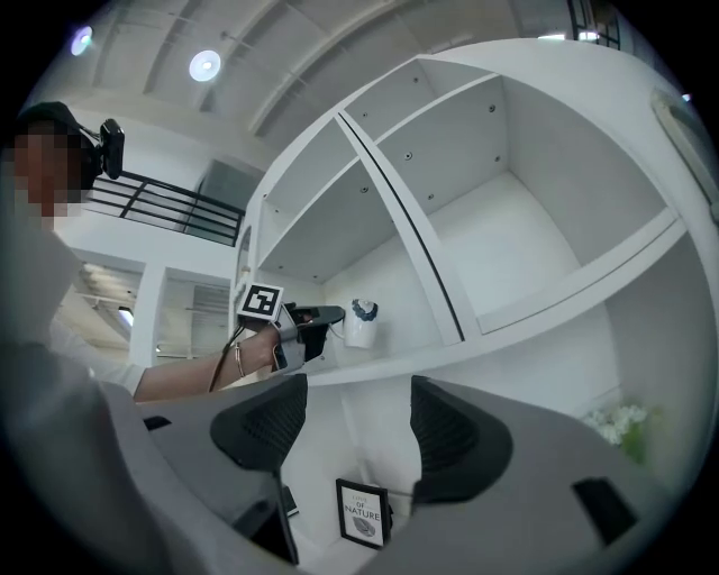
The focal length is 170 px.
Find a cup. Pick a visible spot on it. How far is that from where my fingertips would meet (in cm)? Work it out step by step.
Where the fingertips would meet: pixel (349, 367), depth ≈ 10.7 cm
Cup: pixel (361, 325), depth ≈ 32.3 cm
Ahead = object depth − fingertip depth = 32.3 − 10.7 = 21.6 cm
Right of the fingertips ≈ 1.0 cm
Down from the fingertips ≈ 1.9 cm
Total distance = √(ahead² + right² + down²) = √(21.6² + 1.0² + 1.9²) = 21.7 cm
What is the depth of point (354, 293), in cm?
52.1
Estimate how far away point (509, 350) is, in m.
0.255
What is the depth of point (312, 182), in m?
0.561
